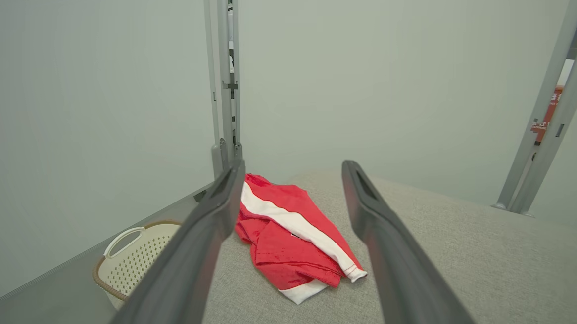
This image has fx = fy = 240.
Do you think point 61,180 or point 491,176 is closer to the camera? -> Point 61,180 is nearer the lens.
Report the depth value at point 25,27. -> I'd say 44.3 cm.
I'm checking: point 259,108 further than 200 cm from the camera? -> no
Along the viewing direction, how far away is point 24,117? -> About 48.3 cm.
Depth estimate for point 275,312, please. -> It's roughly 26.7 cm from the lens.
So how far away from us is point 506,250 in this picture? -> I'd say 34.1 cm.
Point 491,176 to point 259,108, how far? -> roughly 82.6 cm
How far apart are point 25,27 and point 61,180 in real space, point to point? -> Roughly 34.6 cm.
